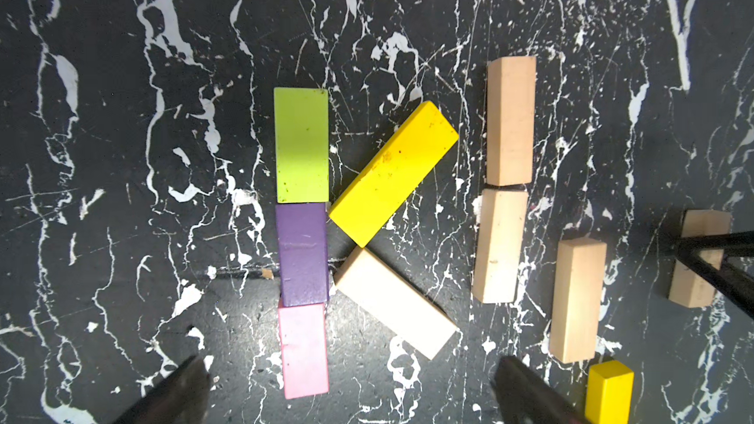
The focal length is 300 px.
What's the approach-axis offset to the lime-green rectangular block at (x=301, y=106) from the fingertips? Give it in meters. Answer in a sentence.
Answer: Projected onto the approach axis, the distance from the fingertips to the lime-green rectangular block at (x=301, y=106) comes to 0.109 meters.
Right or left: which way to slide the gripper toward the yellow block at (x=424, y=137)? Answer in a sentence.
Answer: To center on the yellow block at (x=424, y=137), the arm must translate right.
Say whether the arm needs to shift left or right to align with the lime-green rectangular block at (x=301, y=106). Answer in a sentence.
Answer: Aligning the TCP with the lime-green rectangular block at (x=301, y=106) requires a shift to the left.
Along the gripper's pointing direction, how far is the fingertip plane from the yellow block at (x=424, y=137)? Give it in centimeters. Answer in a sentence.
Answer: Counting only the direction the gripper points, the yellow block at (x=424, y=137) is ahead of the jaw tips by 11.7 centimeters.
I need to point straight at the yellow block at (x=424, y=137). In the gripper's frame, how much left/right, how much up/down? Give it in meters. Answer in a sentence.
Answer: In the gripper frame, pointing the fingers straight at the yellow block at (x=424, y=137) calls for a shift of 0.042 meters to the right and 0.042 meters up.
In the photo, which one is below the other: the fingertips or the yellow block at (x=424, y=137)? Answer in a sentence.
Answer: In the photo, the fingertips are below the yellow block at (x=424, y=137).
